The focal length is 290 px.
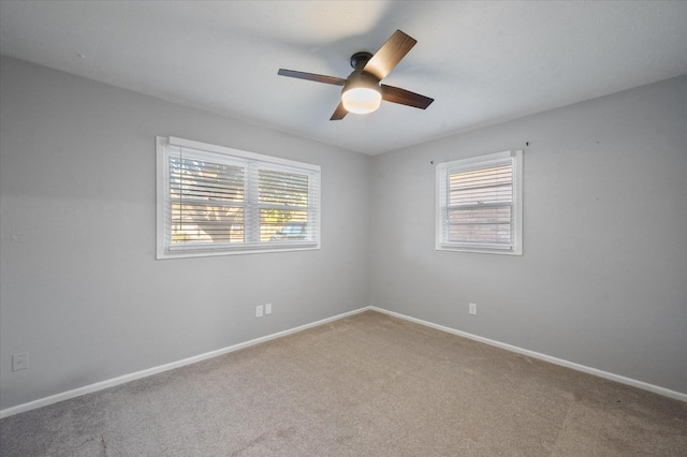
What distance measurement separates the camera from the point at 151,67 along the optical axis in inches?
84.2

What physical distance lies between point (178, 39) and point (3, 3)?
0.82 metres

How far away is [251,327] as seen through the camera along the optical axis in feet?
10.6

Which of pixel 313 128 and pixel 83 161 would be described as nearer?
pixel 83 161

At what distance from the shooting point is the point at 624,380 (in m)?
2.44

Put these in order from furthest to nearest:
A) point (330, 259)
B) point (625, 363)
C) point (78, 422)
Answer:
point (330, 259)
point (625, 363)
point (78, 422)

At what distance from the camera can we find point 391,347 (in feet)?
10.4

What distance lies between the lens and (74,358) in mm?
2227

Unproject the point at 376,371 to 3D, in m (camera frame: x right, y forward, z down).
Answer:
(0.30, 2.63, 1.31)

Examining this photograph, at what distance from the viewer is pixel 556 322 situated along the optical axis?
9.21ft

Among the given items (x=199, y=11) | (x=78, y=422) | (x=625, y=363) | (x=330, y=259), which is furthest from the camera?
(x=330, y=259)

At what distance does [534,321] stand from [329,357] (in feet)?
7.00

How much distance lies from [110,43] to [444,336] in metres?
4.07

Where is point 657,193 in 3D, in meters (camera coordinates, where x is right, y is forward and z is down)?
(2.54, 2.32, -0.28)

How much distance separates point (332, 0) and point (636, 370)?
358cm

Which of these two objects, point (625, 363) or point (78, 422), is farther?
point (625, 363)

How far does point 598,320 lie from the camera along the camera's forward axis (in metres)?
2.58

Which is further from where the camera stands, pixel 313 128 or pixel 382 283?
pixel 382 283

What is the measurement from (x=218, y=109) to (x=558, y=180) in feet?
11.3

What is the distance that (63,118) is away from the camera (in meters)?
2.20

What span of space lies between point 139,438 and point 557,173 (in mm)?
3977

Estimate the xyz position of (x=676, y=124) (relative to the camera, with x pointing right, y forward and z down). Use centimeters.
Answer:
(262, 225, -81)

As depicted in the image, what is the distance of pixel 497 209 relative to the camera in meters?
3.25
